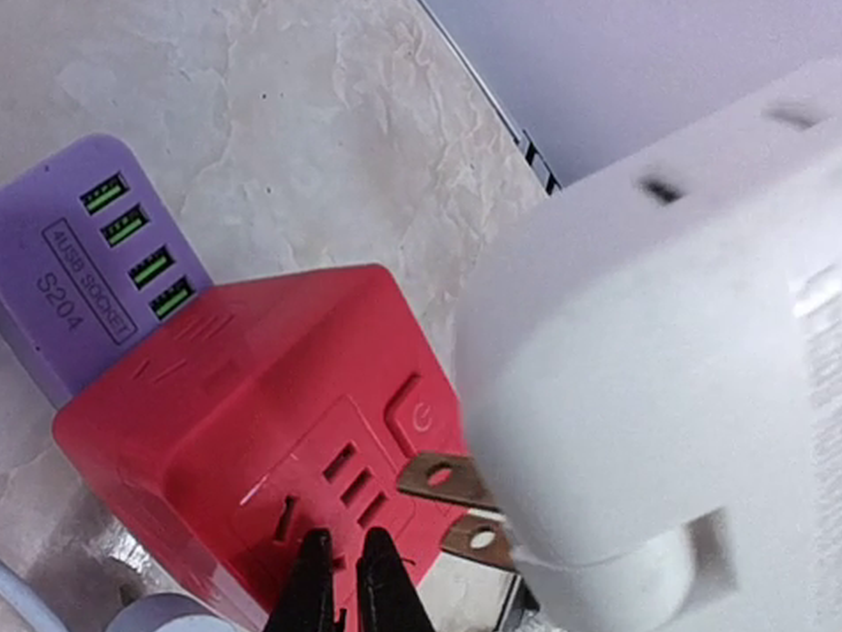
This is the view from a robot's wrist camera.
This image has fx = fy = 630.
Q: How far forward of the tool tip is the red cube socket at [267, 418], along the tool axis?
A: 11 millimetres
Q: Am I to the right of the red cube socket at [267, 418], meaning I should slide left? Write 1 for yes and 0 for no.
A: 1
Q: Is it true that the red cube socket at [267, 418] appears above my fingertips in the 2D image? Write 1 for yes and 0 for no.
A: 1
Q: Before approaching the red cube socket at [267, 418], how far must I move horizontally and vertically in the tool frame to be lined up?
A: left by 12 millimetres, up by 20 millimetres
